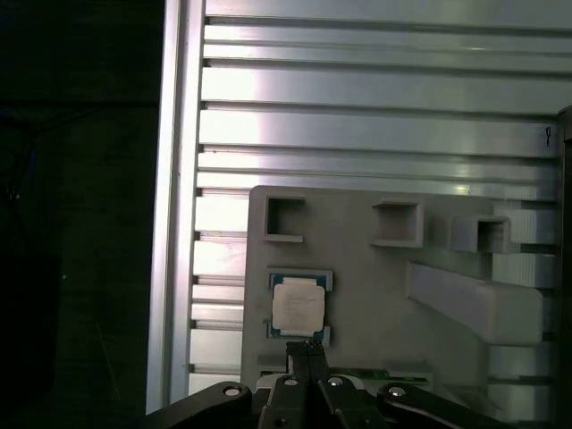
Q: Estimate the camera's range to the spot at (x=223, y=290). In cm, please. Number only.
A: 32.1
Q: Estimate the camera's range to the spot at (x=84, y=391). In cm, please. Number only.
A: 115.2
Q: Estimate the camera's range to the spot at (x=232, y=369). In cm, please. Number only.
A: 31.8
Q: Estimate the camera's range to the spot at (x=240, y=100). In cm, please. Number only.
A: 32.4
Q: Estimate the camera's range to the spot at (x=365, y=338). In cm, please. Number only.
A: 31.2
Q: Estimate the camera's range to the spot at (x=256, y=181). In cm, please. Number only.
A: 32.4
